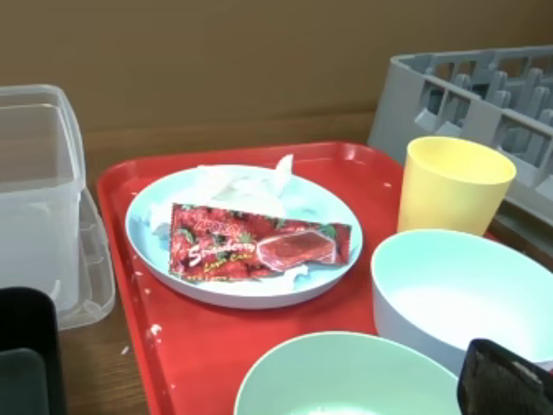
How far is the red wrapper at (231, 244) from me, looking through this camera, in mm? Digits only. 382
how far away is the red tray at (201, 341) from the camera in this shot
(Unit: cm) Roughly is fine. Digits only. 34
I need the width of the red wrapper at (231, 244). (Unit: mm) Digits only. 46
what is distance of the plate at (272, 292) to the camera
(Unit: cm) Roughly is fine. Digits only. 37
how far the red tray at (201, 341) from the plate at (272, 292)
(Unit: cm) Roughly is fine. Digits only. 6
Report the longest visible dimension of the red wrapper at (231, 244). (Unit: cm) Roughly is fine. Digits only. 13
